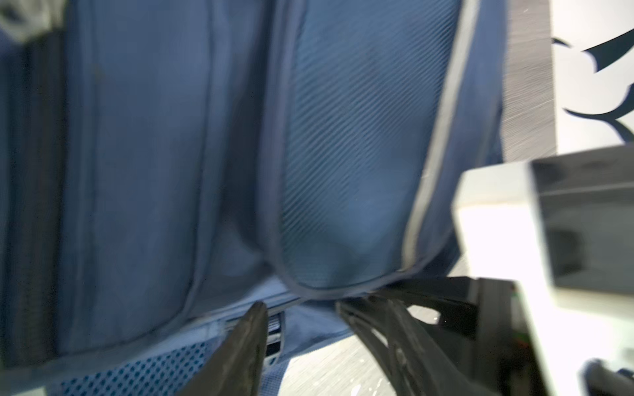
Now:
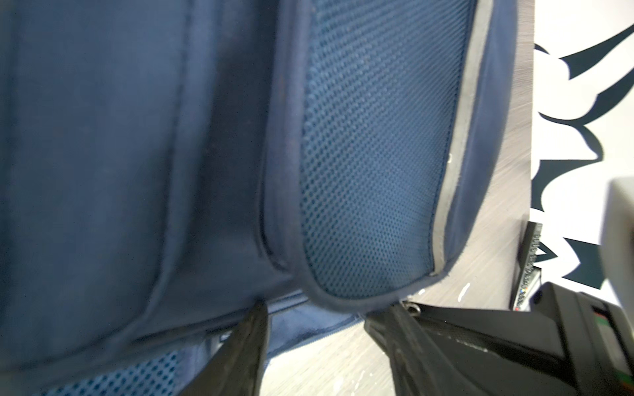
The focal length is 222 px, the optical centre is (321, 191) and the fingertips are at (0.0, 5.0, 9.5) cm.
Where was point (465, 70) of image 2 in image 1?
[444, 93]
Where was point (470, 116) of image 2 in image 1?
[446, 136]
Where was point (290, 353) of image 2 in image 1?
[305, 357]
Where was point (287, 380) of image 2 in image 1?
[306, 384]
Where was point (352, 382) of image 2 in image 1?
[369, 390]
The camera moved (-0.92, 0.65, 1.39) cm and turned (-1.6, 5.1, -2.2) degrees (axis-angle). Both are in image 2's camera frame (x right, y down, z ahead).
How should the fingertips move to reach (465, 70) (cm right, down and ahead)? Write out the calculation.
Match in image 1: (444, 93)
Lens distortion: small
Corrected for the turn = (444, 93) rotated by (1.6, -5.1, 2.2) degrees = (424, 94)
Shift in x = 424 - 465 = -41 px
Pixels from centre = 424 - 321 = 103 px
Depth = (focal length × move right - pixels from centre × move ahead) / shift = (222 × (-0.92) - 103 × 1.39) / (-41) = (-204.24 - 143.17) / (-41) = -347.41 / (-41) = 8.5 cm
Right of the camera ≈ 5.5 cm
Down from the camera ≈ -4.3 cm
Offset = (right, down, depth) - fingertips = (5.5, -4.3, 8.5) - (0.0, 5.0, 9.5) = (5.5, -9.3, -1.0) cm
If I closed now, would that point be between the fingertips? no
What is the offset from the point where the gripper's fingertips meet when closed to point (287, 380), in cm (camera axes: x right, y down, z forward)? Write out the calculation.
Match in image 1: (306, 384)
Lens distortion: small
Corrected for the turn = (306, 384) rotated by (1.6, -5.1, 2.2) degrees = (279, 374)
Shift in x = 279 - 287 = -8 px, too small to triangulate
Depth by eye ≈ 17.9 cm
Right of the camera ≈ -2.7 cm
Down from the camera ≈ 14.3 cm
Offset = (right, down, depth) - fingertips = (-2.7, 14.3, 17.9) - (0.0, 5.0, 9.5) = (-2.7, 9.3, 8.4) cm
If I closed now, would that point be between the fingertips? no
